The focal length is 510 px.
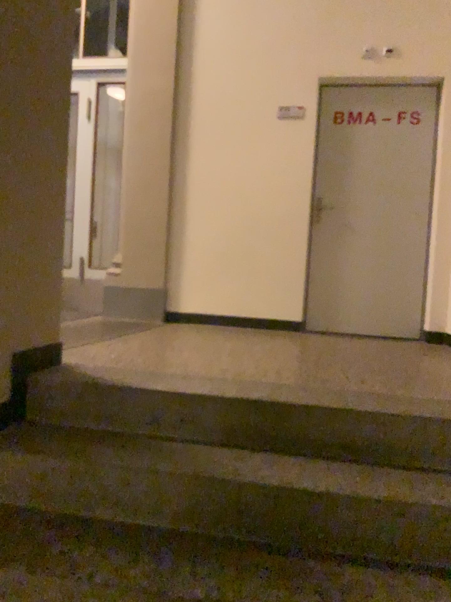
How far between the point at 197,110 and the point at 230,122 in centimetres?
30

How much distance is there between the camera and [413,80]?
3873 millimetres

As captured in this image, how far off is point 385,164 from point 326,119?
0.60m

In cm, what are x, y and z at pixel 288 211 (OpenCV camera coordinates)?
(52, -67, 408)

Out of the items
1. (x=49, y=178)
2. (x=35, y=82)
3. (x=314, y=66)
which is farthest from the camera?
(x=314, y=66)

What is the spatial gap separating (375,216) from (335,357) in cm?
183

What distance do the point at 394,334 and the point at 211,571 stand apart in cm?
315

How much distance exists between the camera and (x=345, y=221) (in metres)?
4.10

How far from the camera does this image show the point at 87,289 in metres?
4.89

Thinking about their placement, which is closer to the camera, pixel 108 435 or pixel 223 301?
pixel 108 435

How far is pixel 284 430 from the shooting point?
1.67 meters

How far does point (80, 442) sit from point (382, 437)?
961mm

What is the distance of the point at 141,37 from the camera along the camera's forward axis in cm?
411

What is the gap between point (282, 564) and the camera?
1268 millimetres

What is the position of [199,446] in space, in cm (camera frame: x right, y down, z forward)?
(-8, 48, 161)

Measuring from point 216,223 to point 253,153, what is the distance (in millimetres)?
645

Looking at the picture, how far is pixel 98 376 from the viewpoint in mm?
1896

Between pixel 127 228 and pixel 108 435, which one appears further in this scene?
pixel 127 228

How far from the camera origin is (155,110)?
163 inches

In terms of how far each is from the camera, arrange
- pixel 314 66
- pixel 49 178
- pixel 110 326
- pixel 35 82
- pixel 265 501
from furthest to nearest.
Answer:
pixel 314 66, pixel 110 326, pixel 49 178, pixel 35 82, pixel 265 501

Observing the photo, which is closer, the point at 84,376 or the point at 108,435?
the point at 108,435

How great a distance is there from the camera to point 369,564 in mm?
1288

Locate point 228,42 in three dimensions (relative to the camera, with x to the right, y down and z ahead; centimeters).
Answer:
(3, -206, 413)
